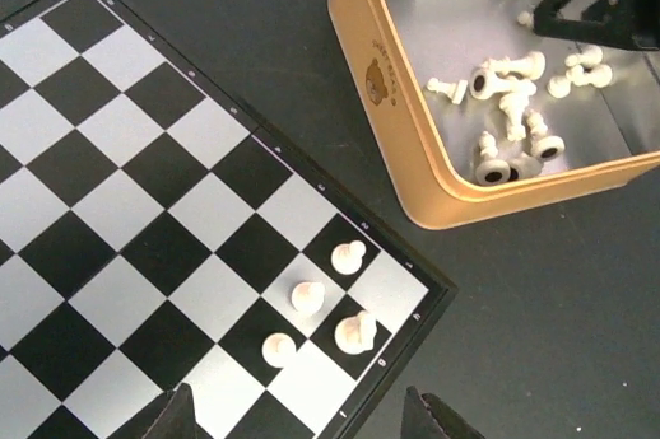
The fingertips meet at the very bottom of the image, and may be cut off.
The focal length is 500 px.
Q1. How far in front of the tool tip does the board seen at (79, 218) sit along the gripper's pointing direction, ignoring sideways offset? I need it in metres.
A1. That'd be 0.149 m.

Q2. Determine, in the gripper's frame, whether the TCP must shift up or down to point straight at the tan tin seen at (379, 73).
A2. It's up in the gripper's frame.

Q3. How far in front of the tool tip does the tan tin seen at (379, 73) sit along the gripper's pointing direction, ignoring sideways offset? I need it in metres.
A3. That'd be 0.232 m.

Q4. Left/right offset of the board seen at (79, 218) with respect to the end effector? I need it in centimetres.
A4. From here, 10.8 cm to the left.

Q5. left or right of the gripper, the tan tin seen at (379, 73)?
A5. Right, I think.

